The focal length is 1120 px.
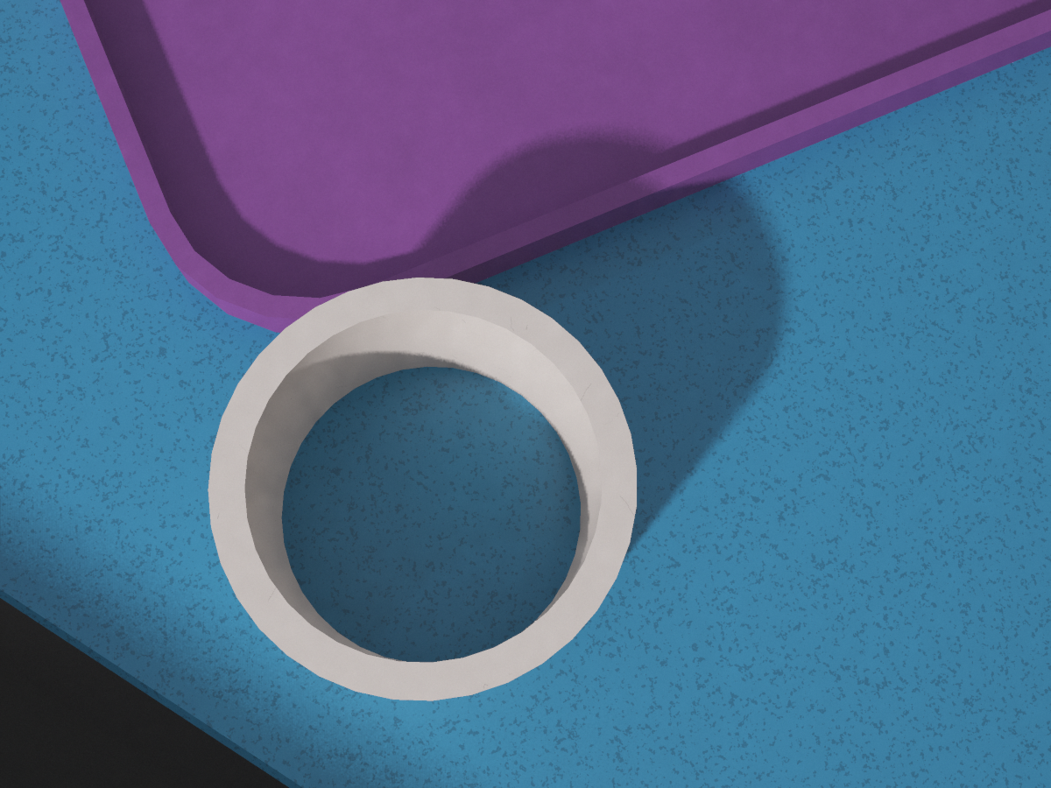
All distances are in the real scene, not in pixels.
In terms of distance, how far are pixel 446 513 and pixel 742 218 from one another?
115mm

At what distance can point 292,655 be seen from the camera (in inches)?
9.05

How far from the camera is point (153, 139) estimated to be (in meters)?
0.304

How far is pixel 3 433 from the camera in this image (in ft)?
0.938

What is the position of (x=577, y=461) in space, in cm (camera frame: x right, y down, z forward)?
(1.3, 1.7, 28.0)

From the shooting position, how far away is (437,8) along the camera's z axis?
31.7 cm

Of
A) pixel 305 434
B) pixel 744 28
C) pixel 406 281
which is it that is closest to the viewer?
pixel 406 281

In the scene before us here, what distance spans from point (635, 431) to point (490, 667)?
8.6cm

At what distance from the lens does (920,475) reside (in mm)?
295

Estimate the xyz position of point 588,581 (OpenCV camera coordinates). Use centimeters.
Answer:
(1.3, 3.9, 23.6)

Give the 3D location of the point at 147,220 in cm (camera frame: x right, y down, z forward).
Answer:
(-10.1, -4.7, 30.1)

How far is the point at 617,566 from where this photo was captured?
0.779 ft

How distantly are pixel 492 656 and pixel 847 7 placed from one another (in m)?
0.214

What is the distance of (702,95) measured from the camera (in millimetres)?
315

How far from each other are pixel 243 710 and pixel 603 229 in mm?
155

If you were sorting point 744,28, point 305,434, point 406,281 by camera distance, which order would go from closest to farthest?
point 406,281 → point 305,434 → point 744,28

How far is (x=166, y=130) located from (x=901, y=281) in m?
0.204

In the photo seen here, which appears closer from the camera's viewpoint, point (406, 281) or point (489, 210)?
point (406, 281)

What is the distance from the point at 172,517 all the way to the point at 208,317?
0.053 meters

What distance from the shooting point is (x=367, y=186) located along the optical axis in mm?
303

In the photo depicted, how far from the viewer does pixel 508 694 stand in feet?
0.907

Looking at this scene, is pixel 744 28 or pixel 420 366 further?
pixel 744 28

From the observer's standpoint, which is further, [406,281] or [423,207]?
[423,207]
